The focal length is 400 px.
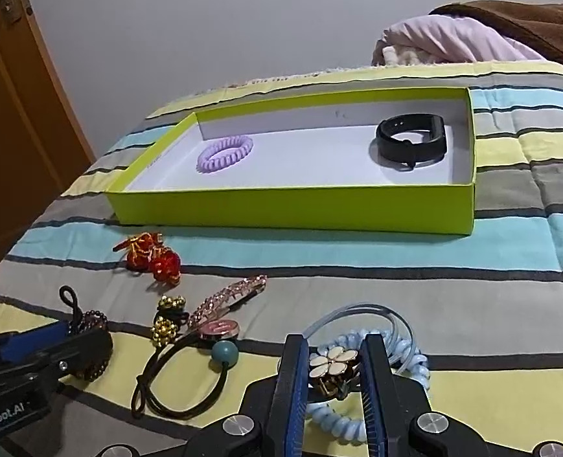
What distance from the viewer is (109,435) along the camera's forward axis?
0.169 metres

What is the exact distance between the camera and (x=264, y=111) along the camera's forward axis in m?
0.381

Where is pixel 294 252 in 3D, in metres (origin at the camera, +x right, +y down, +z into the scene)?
(0.008, 0.014, 0.239)

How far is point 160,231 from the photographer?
300 millimetres

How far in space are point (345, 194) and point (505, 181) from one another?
113 millimetres

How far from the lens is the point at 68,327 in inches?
8.87

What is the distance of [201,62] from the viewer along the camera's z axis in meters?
1.315

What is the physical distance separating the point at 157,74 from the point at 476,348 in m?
1.416

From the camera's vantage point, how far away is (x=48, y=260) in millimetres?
326

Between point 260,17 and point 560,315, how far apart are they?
53.58 inches

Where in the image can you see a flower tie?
(331, 366)

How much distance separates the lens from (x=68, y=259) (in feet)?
1.035

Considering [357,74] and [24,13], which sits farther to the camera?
[24,13]

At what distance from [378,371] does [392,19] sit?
1.502 metres

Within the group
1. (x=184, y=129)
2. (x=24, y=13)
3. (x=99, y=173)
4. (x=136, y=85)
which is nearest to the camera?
(x=184, y=129)

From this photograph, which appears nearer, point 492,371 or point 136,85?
point 492,371

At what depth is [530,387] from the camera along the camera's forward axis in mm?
130

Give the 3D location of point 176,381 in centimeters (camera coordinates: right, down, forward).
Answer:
(-5.5, 7.6, 18.7)
